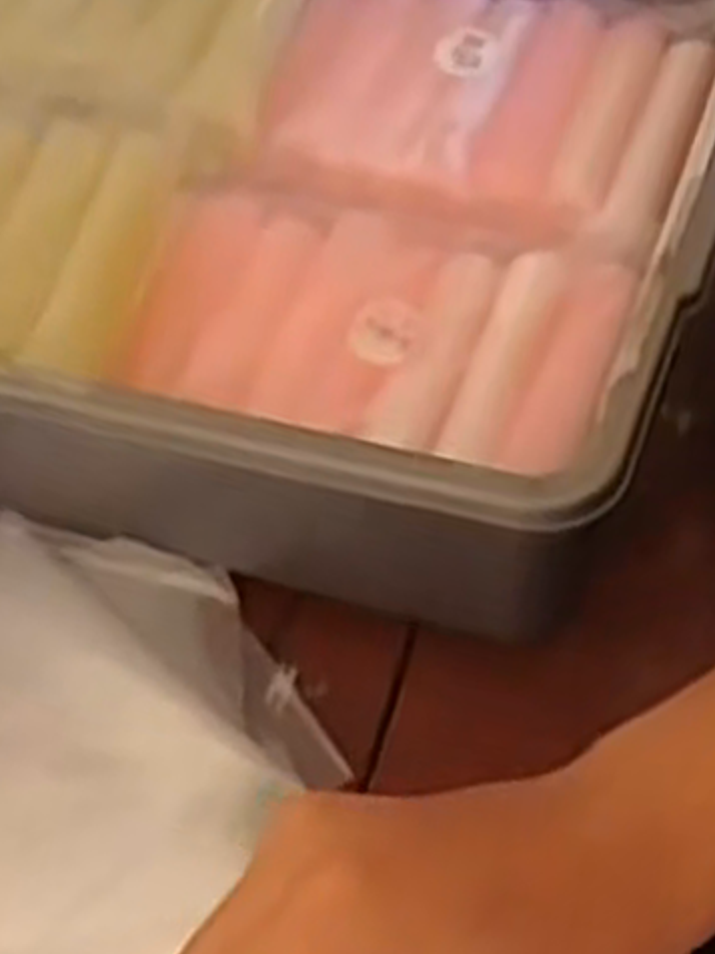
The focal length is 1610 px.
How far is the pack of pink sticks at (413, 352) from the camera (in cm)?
53.9
